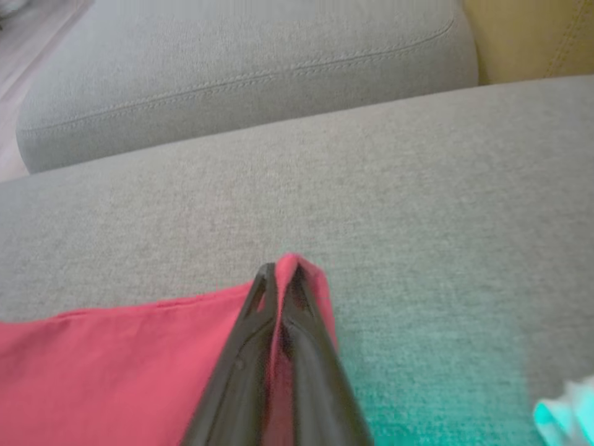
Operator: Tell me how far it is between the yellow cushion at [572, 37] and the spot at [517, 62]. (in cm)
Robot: 4.7 cm
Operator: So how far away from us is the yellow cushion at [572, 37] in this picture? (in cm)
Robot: 25.3 cm
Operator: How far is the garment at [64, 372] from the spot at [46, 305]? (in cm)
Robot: 4.0 cm
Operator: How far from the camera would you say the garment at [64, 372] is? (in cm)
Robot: 9.7 cm
